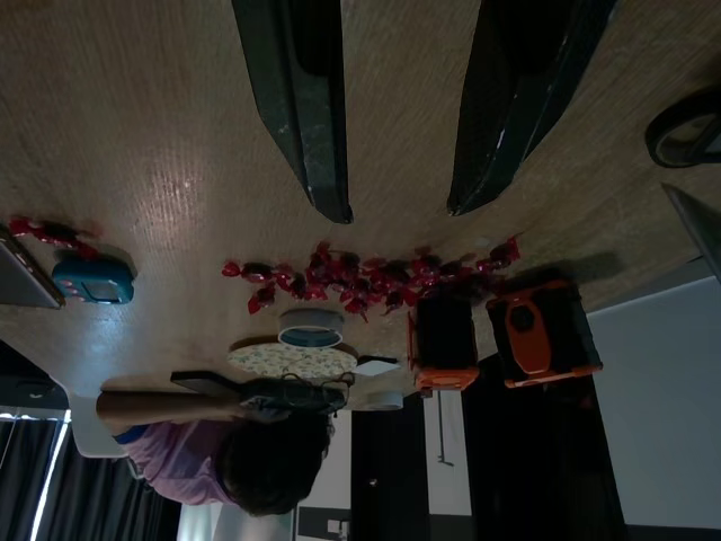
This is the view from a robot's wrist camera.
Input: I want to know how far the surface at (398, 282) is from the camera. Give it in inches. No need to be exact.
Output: 16
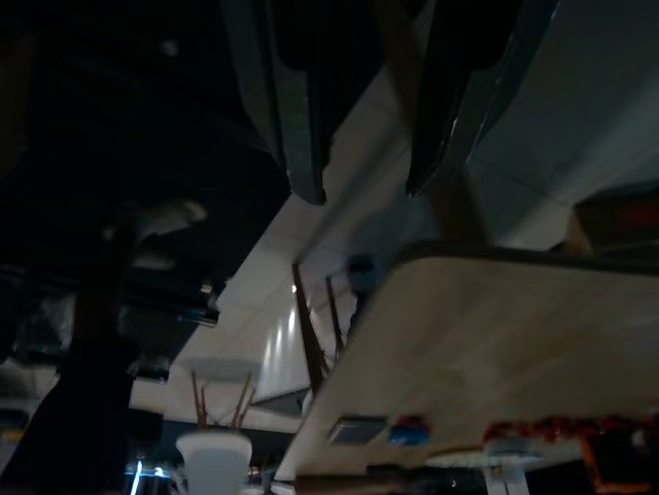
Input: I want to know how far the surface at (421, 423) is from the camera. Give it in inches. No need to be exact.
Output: 25
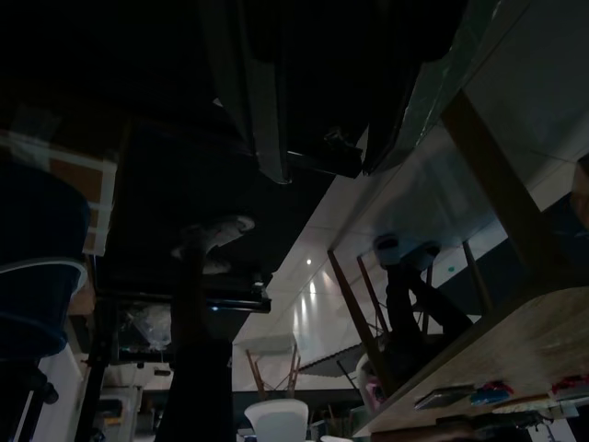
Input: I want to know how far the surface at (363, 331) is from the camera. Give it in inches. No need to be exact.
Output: 54
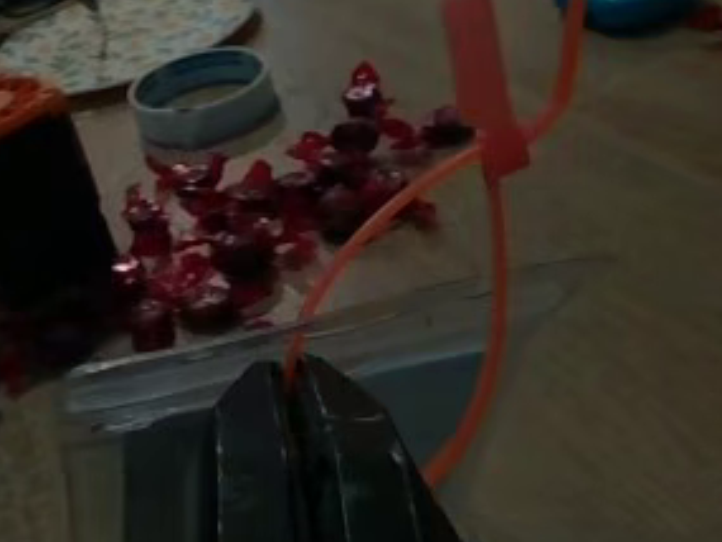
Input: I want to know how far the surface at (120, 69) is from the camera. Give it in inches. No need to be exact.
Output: 25
